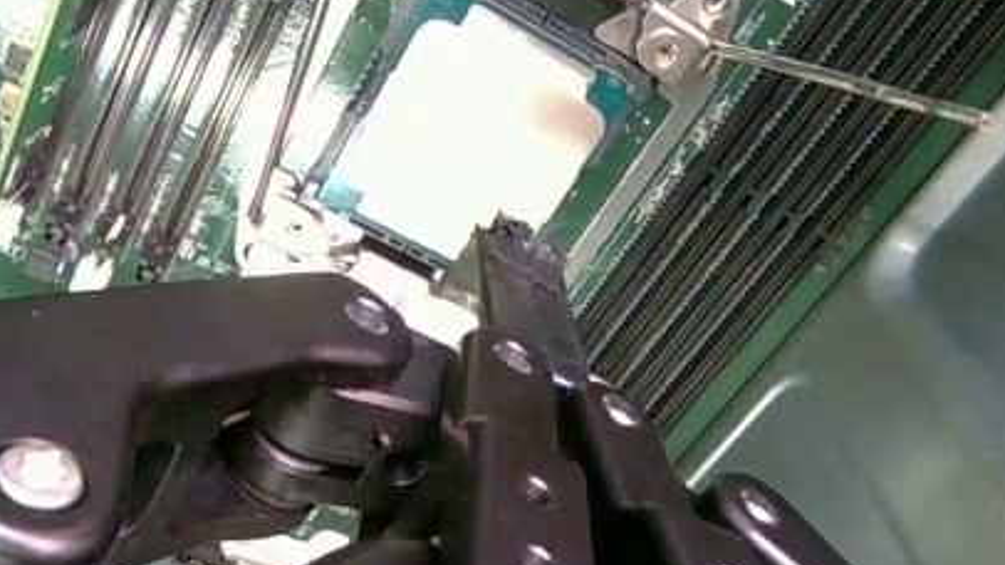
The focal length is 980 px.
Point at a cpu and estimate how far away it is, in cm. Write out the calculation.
Pixel: (466, 135)
Edge pixels: (416, 244), (538, 37)
Size in the image = sqrt((538 - 416)^2 + (244 - 37)^2) = 240 px
Physical size ≈ 4.9 cm
Depth = focal length * physical size / size in the image = 980 * 4.9 / 240 = 20.0 cm
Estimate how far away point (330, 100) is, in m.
0.20
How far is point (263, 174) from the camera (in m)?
0.21
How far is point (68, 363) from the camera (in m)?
0.08
